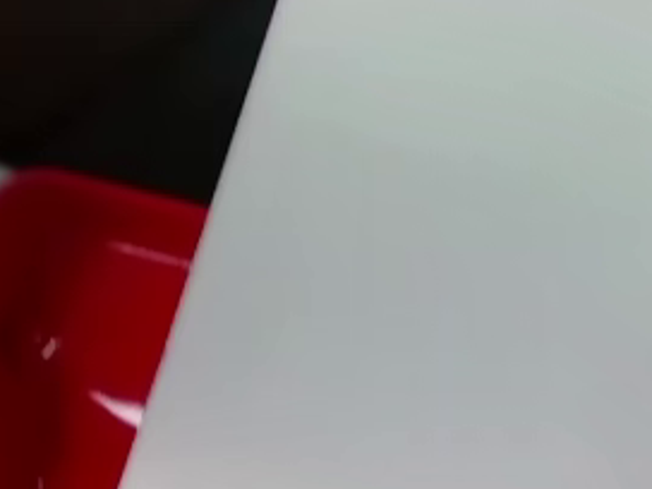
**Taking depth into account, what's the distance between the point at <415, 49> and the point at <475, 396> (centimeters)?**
7.0cm.

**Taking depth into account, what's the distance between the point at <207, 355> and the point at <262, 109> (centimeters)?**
5.0cm.

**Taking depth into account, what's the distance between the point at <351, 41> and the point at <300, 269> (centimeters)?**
4.8cm.

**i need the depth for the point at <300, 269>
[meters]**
0.278m.

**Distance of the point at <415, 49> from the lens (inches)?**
11.3in.

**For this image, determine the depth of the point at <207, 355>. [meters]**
0.277m.

